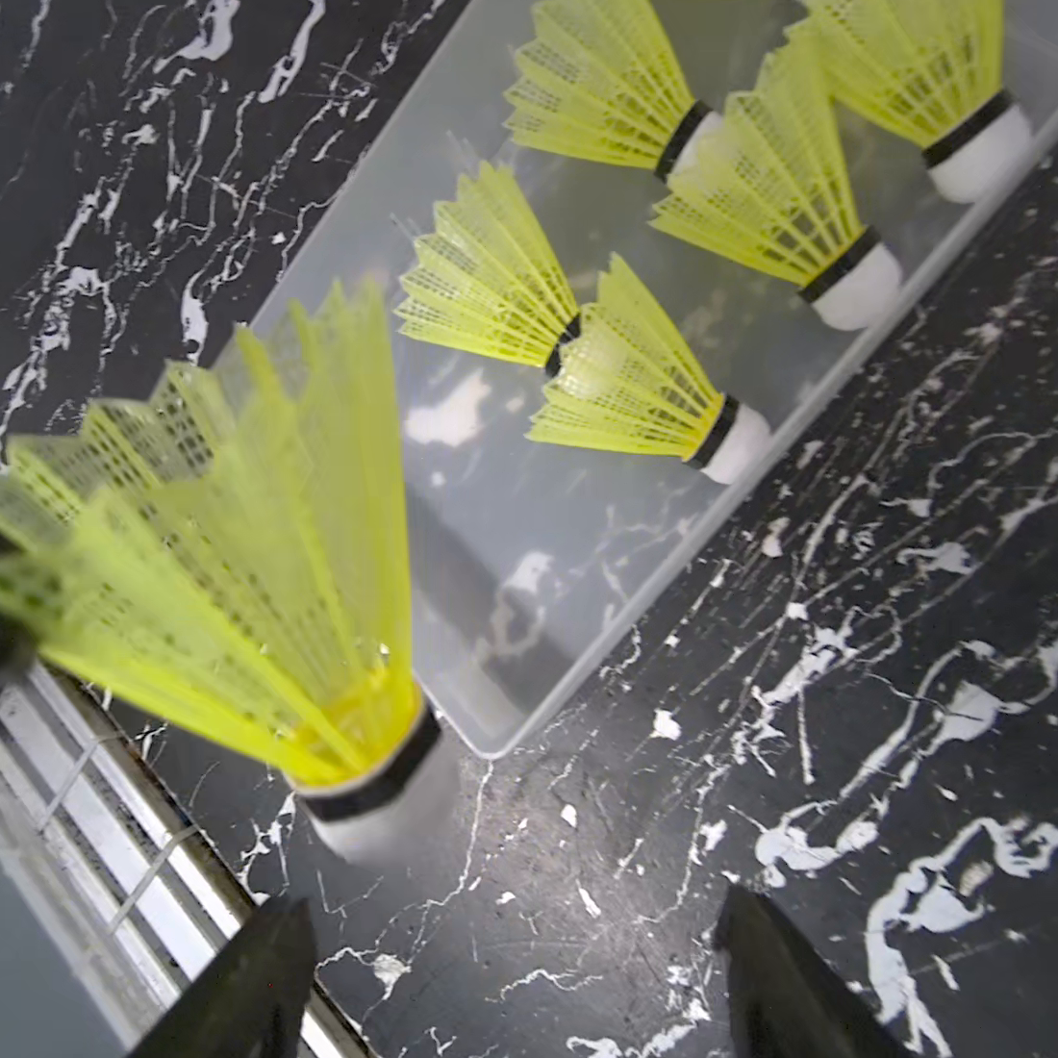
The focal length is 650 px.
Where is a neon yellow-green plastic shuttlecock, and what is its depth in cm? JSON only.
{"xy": [490, 300], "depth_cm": 22.1}
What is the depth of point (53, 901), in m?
0.334
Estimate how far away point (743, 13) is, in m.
0.246
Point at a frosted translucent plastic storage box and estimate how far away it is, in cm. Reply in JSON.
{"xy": [554, 537], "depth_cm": 26.0}
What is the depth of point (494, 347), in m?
0.232
